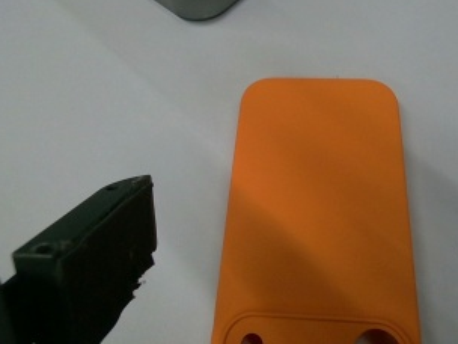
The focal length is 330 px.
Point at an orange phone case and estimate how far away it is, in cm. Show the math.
Position in the image: (318, 272)
Endpoints: (228, 211), (407, 211)
Size in the image = 407 - 228 = 179 px
Physical size ~ 7.5 cm
Depth = focal length * physical size / size in the image = 330 * 7.5 / 179 = 13.8 cm
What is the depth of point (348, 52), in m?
0.177
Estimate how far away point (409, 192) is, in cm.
14.6
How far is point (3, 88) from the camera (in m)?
0.183
